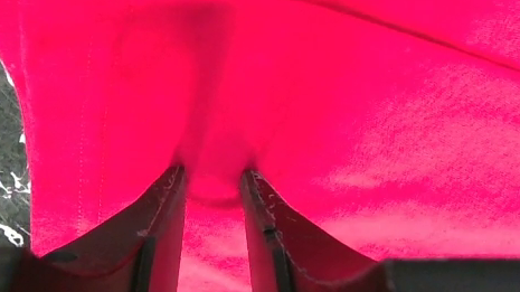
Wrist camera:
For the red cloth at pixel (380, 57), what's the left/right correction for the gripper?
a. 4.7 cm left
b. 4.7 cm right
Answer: b
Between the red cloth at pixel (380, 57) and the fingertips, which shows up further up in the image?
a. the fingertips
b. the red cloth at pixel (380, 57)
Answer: b
